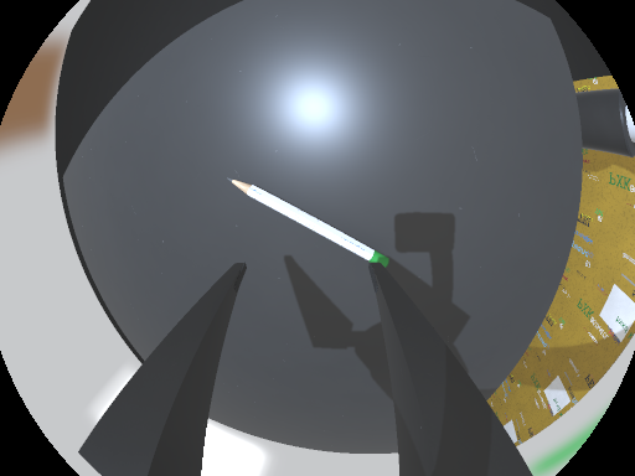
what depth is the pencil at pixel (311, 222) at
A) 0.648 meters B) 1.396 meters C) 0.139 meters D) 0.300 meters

C)

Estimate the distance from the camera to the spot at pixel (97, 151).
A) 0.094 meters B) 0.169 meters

B)

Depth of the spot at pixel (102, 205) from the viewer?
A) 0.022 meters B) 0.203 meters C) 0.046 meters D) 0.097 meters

B)

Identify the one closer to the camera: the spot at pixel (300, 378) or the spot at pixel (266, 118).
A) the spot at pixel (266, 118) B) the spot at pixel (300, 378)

A)

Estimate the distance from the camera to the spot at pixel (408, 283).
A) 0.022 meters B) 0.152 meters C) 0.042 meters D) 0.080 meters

B)

